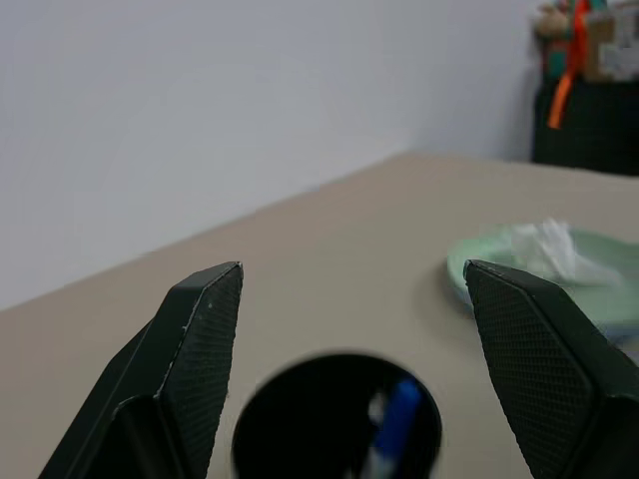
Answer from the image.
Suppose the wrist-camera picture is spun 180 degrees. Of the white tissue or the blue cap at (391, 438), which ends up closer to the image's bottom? the white tissue
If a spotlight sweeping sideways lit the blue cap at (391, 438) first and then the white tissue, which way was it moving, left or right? right
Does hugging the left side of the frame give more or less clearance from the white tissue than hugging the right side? more
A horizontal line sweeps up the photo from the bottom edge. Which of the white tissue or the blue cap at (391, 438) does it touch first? the blue cap
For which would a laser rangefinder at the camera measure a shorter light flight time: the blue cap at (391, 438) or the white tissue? the blue cap
